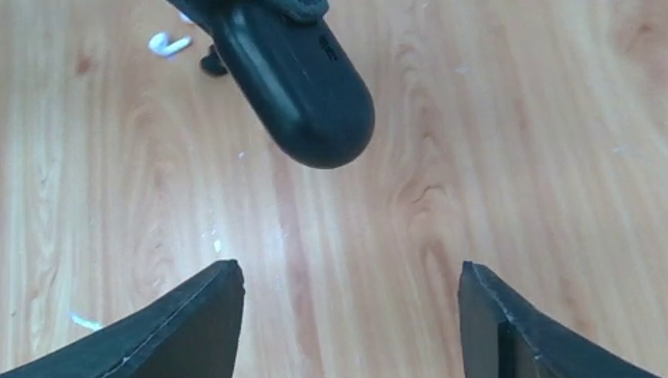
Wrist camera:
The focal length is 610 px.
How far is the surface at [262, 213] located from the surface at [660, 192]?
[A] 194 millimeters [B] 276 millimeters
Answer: B
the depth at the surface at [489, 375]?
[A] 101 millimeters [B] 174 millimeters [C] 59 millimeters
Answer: A
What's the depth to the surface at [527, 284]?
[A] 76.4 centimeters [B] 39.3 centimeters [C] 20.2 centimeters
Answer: B
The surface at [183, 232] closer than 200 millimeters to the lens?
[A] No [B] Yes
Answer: A
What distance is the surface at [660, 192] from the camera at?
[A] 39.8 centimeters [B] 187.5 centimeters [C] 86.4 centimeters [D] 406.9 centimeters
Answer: A
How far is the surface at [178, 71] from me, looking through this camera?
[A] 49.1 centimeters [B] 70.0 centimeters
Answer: A
